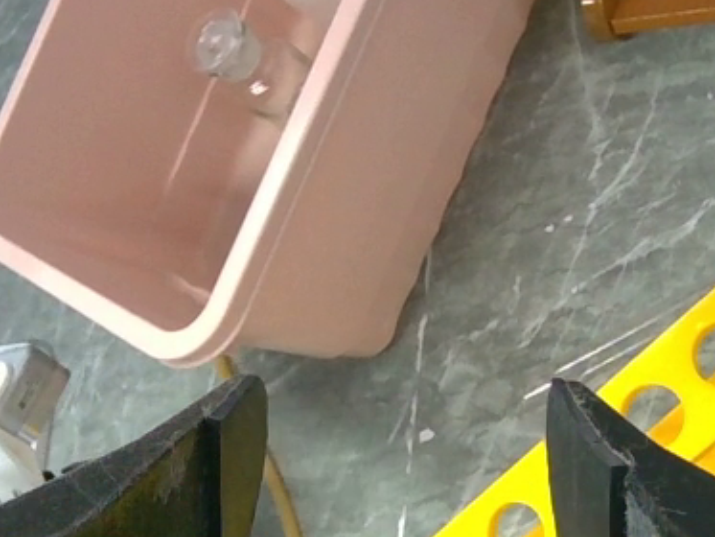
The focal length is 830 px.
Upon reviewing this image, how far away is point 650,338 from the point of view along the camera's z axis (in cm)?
36.5

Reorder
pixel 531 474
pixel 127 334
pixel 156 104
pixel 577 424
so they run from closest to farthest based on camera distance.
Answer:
pixel 577 424, pixel 531 474, pixel 127 334, pixel 156 104

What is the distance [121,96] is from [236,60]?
78 mm

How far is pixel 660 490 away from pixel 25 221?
17.33 inches

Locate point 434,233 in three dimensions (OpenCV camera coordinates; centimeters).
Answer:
(4.2, -1.9, 44.7)

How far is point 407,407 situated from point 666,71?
21.2cm

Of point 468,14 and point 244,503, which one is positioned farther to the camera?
point 468,14

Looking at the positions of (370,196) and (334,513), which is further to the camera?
(334,513)

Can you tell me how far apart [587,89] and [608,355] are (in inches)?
5.46

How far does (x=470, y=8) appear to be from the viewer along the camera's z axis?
390 millimetres

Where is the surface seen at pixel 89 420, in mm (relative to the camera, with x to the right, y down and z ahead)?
(-180, 103, 577)

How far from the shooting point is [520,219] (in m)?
0.42

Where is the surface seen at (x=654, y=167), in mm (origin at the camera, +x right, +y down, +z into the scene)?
(141, -48, 385)

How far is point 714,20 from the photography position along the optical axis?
367 mm

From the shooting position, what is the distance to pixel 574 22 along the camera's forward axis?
0.43 m

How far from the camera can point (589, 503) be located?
0.10 meters

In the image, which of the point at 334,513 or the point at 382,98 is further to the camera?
the point at 334,513

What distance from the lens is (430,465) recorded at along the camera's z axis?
1.362 feet

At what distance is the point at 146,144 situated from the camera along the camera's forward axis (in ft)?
1.67

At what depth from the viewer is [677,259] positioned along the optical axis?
36.7cm

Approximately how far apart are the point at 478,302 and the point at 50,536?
0.36 meters

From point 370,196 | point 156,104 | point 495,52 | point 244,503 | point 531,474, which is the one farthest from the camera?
point 156,104

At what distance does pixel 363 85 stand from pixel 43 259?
0.577ft
